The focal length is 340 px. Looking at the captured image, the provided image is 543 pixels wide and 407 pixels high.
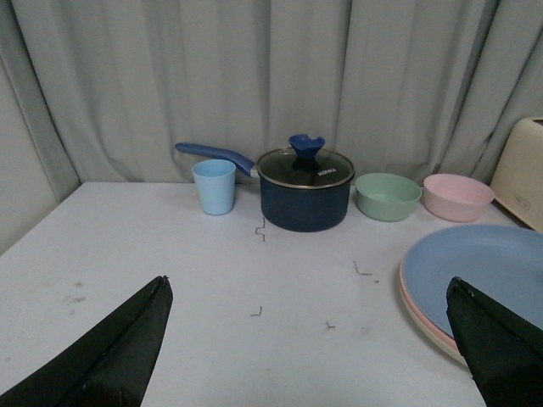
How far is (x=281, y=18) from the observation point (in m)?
0.517

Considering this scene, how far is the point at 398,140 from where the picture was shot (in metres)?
0.649

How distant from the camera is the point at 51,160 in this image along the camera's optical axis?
635mm

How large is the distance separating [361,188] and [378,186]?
43mm

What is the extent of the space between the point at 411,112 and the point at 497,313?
0.608 metres

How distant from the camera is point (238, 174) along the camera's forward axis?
2.294ft

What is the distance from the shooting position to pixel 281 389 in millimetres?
339

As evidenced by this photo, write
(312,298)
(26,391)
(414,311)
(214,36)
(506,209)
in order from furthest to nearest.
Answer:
(506,209) > (214,36) > (312,298) > (414,311) > (26,391)

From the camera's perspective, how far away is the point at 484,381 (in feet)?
0.279

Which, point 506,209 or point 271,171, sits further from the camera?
point 506,209

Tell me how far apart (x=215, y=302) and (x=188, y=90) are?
36.7 cm

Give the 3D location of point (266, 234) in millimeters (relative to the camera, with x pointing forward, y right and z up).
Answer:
(573, -7, -44)

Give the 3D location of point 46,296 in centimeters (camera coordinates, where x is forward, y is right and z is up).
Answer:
(45.2, -30.3, -11.8)

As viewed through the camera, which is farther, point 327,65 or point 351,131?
point 351,131

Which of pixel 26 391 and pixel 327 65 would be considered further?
pixel 327 65

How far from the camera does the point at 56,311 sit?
429 millimetres

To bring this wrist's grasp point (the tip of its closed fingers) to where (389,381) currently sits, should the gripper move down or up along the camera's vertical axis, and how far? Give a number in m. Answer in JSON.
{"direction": "down", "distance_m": 0.156}

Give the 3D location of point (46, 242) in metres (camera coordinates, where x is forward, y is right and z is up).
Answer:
(0.555, -0.372, -0.055)

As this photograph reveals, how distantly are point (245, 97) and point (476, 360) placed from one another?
1.878ft

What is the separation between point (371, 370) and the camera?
35.6cm

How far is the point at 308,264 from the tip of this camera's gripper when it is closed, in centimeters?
41.1

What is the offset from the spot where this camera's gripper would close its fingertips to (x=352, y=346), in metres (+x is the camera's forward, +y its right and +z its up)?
(0.281, 0.083, -0.135)

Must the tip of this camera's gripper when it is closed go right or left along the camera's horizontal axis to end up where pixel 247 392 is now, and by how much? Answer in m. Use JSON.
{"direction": "left", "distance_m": 0.033}

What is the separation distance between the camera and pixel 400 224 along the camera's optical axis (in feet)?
1.961

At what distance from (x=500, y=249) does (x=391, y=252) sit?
15.0 cm

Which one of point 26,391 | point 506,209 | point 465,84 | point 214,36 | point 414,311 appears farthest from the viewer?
point 506,209

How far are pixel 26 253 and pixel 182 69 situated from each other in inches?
15.40
